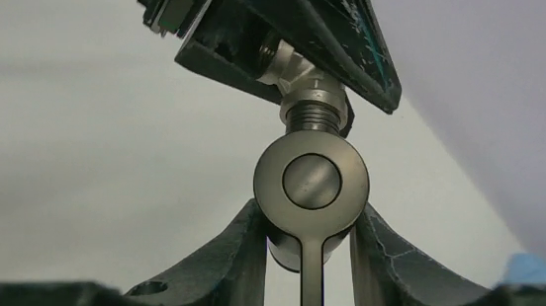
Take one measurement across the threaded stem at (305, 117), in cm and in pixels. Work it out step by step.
Physical size ≈ 2.0 cm
Edge pixels: (287, 116), (339, 119)
Size in pixels = √((339 − 287)² + (119 − 116)²) = 52 px
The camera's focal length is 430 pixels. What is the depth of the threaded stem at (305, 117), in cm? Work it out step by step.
Depth = focal length × physical size ÷ size in pixels = 430 × 2.0 ÷ 52 = 16.5 cm
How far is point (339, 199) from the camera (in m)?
0.111
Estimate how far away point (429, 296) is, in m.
0.066
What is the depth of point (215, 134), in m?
0.454
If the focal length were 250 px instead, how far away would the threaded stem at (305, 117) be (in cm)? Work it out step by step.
Depth = focal length × physical size ÷ size in pixels = 250 × 2.0 ÷ 52 = 9.6 cm
